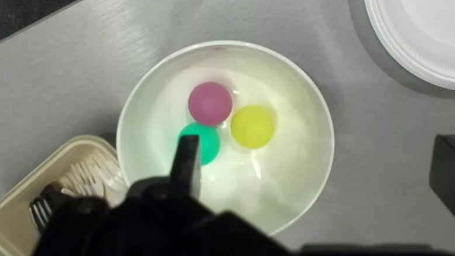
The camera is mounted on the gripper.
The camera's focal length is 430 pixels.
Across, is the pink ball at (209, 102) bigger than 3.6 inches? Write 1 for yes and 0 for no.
0

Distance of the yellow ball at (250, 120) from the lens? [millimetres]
I'd estimate 383 millimetres.

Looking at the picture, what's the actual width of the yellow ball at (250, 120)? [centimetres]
I'd estimate 3.8 centimetres.

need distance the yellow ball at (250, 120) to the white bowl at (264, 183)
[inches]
Close to 2.8 inches.

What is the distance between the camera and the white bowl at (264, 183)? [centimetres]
Roughly 41.3 centimetres.

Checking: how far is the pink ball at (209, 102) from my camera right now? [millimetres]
Maybe 371 millimetres.

